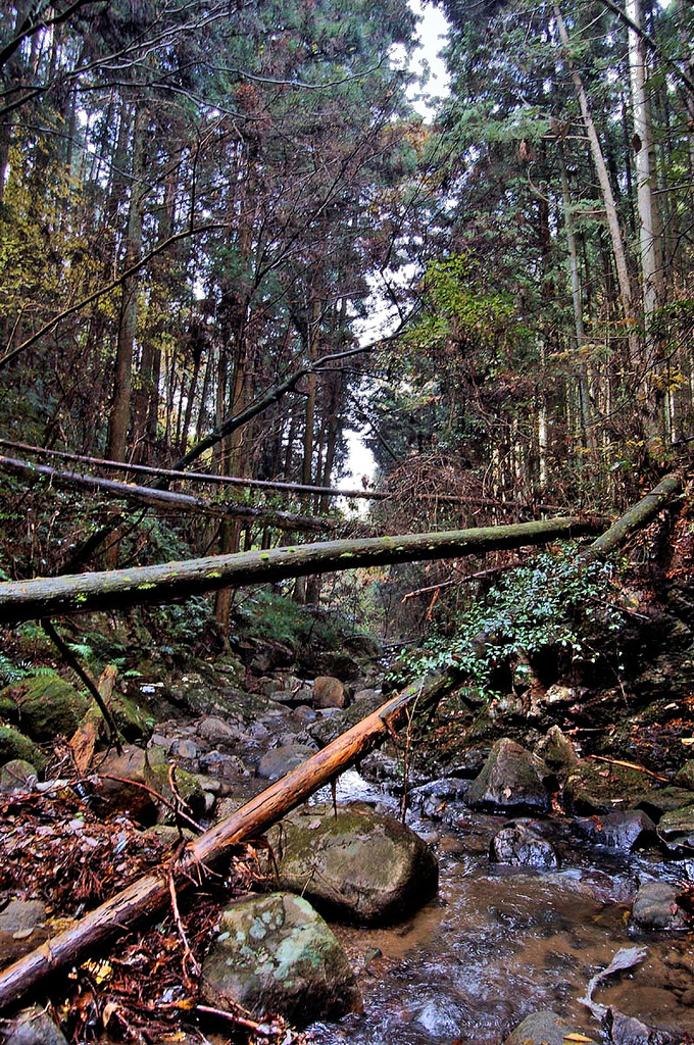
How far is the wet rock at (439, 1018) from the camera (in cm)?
309.6
